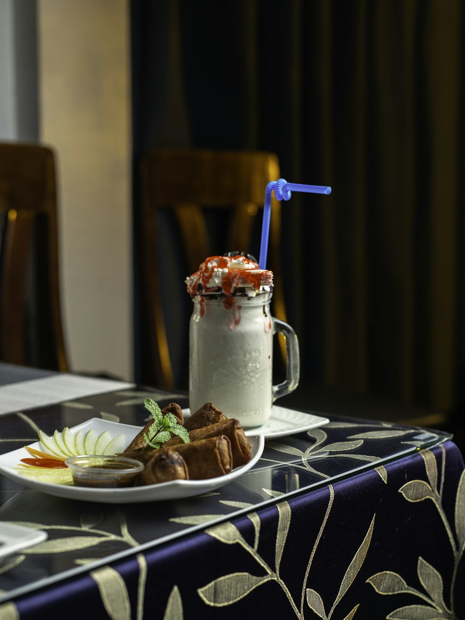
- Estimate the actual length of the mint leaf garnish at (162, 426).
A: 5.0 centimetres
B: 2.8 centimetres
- A
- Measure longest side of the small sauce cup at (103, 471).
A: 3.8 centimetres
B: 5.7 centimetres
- B
